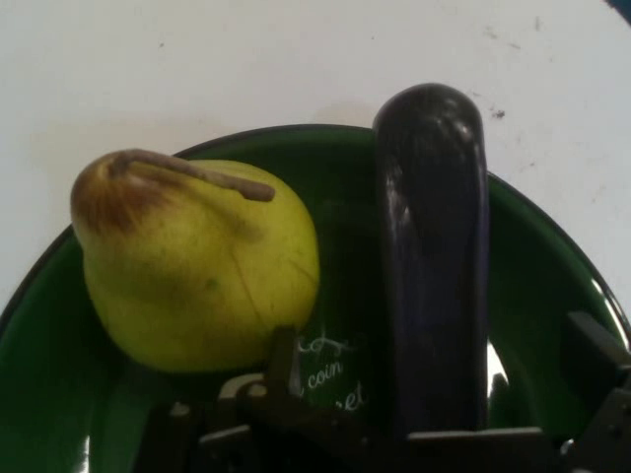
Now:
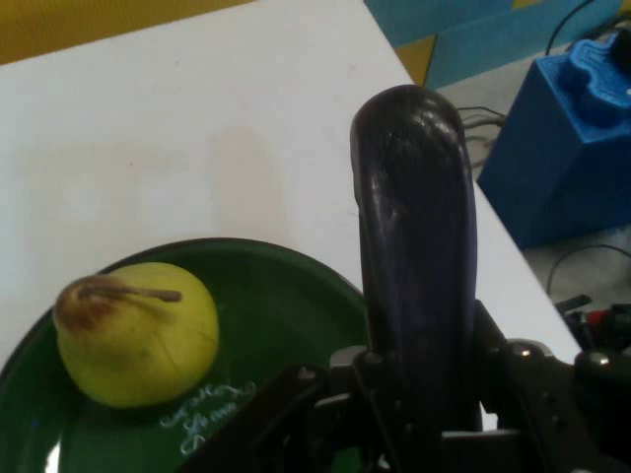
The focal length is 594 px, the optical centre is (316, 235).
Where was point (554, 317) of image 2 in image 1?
out of view
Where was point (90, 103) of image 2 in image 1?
out of view
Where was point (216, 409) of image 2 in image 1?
[313, 372]
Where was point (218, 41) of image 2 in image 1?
out of view
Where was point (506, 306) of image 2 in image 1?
out of view
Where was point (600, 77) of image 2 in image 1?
out of view
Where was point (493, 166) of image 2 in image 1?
hidden
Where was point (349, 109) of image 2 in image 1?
out of view
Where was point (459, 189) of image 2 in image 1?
moved
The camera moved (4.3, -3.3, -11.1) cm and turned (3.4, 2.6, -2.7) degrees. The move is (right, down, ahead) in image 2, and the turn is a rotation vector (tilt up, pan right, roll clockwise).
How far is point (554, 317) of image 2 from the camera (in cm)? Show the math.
Same point in image 1: out of view, so can't triangulate
Depth by eye ≈ 38.0 cm
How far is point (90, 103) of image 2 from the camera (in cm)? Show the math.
Same point in image 1: out of view, so can't triangulate
Depth by eye ≈ 44.1 cm
